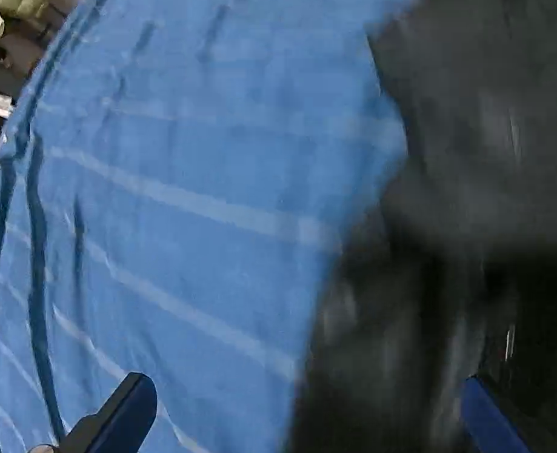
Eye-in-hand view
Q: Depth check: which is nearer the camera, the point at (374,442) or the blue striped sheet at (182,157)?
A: Looking at the point at (374,442) and the blue striped sheet at (182,157), what sits nearer the lens is the point at (374,442).
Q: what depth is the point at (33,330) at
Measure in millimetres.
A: From the lens, the point at (33,330) is about 331 millimetres away.
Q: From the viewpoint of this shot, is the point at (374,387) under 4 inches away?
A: No
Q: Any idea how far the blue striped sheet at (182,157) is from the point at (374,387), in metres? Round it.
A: The 3D distance between the blue striped sheet at (182,157) and the point at (374,387) comes to 0.23 metres.
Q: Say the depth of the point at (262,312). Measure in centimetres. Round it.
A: The point at (262,312) sits 22 centimetres from the camera.
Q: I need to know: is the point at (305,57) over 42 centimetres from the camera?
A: No
